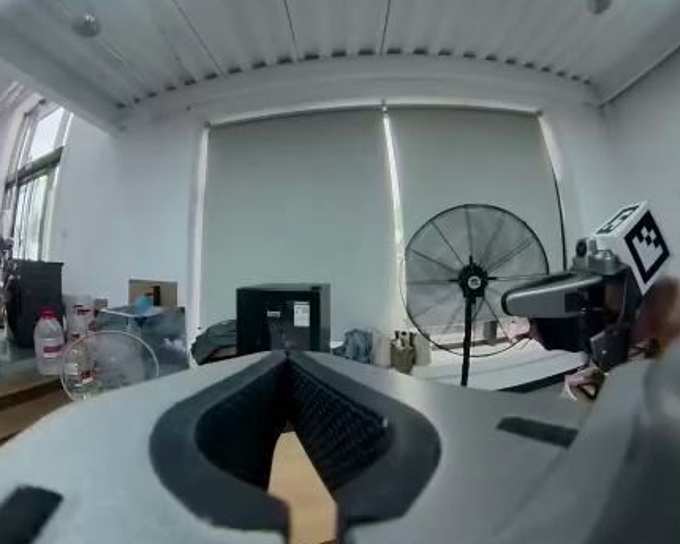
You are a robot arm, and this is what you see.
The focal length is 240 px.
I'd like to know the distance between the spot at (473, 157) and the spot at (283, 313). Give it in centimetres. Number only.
220.4
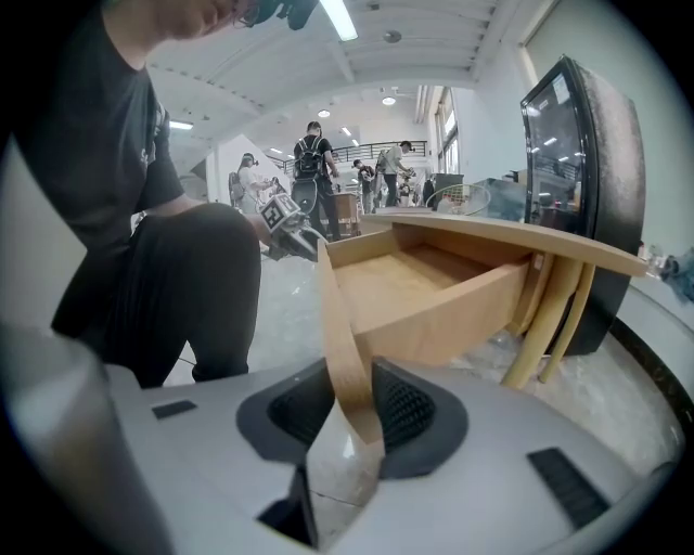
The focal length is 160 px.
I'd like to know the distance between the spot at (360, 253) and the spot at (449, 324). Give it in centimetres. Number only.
33.9
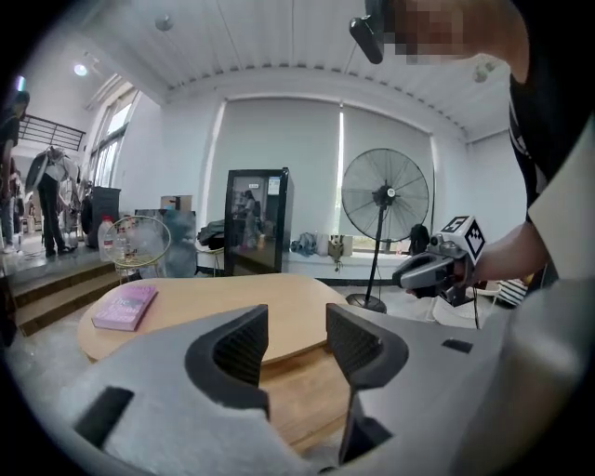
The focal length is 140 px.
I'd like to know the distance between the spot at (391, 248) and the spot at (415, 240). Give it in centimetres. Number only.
41.3
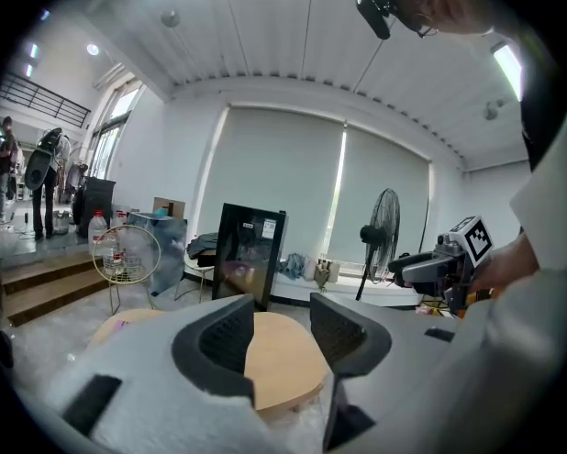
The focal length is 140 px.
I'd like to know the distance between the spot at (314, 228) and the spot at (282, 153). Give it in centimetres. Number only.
110.6
